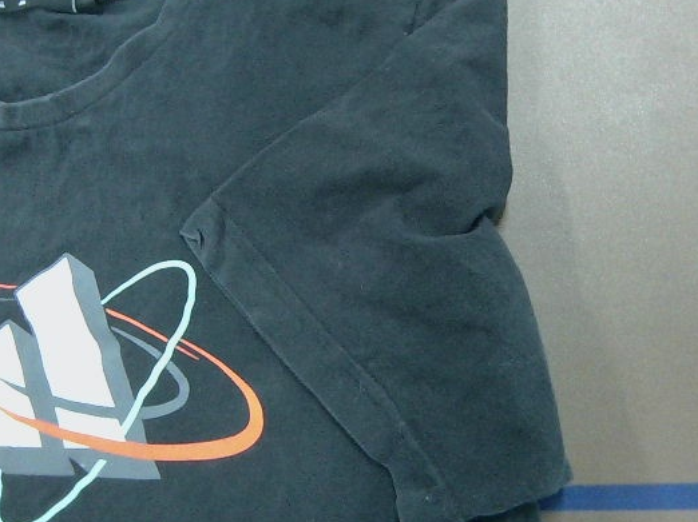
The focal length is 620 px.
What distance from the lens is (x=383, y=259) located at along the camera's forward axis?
270mm

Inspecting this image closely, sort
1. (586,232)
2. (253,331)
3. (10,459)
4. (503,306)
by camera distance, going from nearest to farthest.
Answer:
(503,306)
(586,232)
(253,331)
(10,459)

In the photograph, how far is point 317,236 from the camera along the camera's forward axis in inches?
11.26

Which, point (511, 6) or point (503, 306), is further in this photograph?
point (511, 6)

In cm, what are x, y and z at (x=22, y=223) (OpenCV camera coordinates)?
(-18.2, -2.1, 34.2)

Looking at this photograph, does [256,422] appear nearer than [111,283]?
Yes

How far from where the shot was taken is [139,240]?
319 mm

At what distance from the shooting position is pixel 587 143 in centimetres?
27.4

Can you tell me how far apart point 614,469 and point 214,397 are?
176 mm

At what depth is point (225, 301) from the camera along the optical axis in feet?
0.98

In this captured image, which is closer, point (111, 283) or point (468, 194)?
point (468, 194)

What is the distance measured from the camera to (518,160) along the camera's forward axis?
11.04 inches

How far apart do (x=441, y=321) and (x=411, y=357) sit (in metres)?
0.02

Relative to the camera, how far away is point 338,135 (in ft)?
0.95

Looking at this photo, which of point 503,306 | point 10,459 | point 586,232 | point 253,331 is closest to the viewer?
point 503,306

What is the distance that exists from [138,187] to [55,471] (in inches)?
5.94

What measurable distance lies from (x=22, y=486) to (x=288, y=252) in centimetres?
18.4

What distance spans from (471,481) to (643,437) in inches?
2.87

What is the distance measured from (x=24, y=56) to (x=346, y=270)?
0.24 meters

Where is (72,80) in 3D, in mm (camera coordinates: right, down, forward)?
(-157, -103, 349)

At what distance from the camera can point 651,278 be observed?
258mm

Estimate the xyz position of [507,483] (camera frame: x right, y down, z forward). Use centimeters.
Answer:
(5.9, 8.3, 23.2)

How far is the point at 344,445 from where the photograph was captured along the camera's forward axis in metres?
0.27
